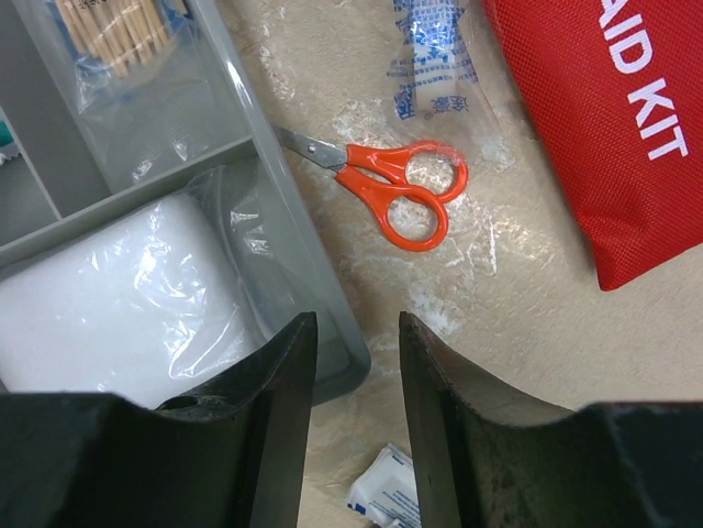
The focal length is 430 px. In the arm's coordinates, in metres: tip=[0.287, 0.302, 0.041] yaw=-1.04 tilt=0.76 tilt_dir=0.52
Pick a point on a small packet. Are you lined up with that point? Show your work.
Small packet: pixel (385, 501)
Spot straight below the gripper: (356, 322)
Gap right in the image ≈ 0.012 m
Gap up in the image ≈ -0.085 m
Image right, in the arm's axes = (cos(yaw), sin(yaw)) = (cos(-1.04), sin(-1.04)) = (0.506, -0.862)
Image up, in the arm's axes = (-sin(yaw), cos(yaw)) = (0.862, 0.506)
Move = gap right × image right + gap up × image up = 0.012 × (0.506, -0.862) + (-0.085) × (0.862, 0.506) = (-0.067, -0.053) m
Goal = tip + move = (0.287, 0.302) + (-0.067, -0.053) = (0.220, 0.249) m
Distance to move = √((-0.067)² + (-0.053)²) = 0.085 m
Lined up (within 0.02 m)? 0.085 ≥ 0.02, so no
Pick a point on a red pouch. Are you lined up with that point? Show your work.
Red pouch: pixel (615, 121)
Spot straight below the gripper: (356, 322)
Gap right in the image ≈ 0.085 m
Gap up in the image ≈ 0.067 m
Image right, in the arm's axes = (cos(yaw), sin(yaw)) = (cos(-1.04), sin(-1.04)) = (0.506, -0.862)
Image up, in the arm's axes = (-sin(yaw), cos(yaw)) = (0.862, 0.506)
Move = gap right × image right + gap up × image up = 0.085 × (0.506, -0.862) + 0.067 × (0.862, 0.506) = (0.101, -0.039) m
Goal = tip + move = (0.287, 0.302) + (0.101, -0.039) = (0.388, 0.263) m
Distance to move = √(0.101² + (-0.039)²) = 0.108 m
Lined up (within 0.02 m)? 0.108 ≥ 0.02, so no
